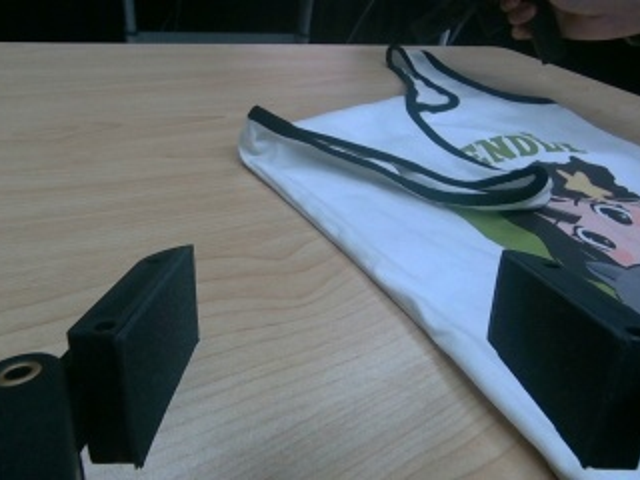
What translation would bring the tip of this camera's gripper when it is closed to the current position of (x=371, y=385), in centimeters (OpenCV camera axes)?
(1.3, 4.3, 3.8)

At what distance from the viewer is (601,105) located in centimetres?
51.1

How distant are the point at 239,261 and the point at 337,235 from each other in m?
0.05

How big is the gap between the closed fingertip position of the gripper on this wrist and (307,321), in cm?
6.3

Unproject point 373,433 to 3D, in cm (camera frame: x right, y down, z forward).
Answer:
(1.7, 6.1, 13.7)

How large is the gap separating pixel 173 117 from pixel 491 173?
0.22m

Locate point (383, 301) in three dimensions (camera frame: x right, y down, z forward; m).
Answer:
(0.027, 0.026, 0.187)

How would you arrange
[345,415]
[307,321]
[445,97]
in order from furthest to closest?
1. [445,97]
2. [307,321]
3. [345,415]

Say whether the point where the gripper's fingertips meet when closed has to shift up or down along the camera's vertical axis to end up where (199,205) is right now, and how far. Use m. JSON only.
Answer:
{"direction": "up", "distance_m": 0.026}

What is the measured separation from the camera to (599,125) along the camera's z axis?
445mm

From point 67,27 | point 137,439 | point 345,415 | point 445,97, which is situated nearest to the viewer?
point 137,439

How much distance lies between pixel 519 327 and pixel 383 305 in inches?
3.68

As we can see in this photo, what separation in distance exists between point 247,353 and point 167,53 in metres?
0.37

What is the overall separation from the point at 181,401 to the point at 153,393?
67mm

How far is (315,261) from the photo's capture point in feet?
0.66

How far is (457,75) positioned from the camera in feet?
1.60

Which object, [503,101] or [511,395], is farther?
[503,101]

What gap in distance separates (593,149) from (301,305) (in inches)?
12.13

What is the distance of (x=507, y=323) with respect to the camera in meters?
0.10

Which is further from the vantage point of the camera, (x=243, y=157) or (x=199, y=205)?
(x=243, y=157)

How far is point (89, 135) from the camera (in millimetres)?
263

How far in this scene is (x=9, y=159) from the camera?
22.9 cm

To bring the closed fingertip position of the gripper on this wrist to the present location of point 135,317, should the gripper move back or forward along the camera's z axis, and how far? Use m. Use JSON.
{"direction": "back", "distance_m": 0.046}

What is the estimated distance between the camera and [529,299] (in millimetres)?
90

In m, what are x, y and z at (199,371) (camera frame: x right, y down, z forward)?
(-0.041, 0.044, 0.144)

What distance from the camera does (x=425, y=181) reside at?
0.26 meters

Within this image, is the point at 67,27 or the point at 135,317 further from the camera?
the point at 67,27
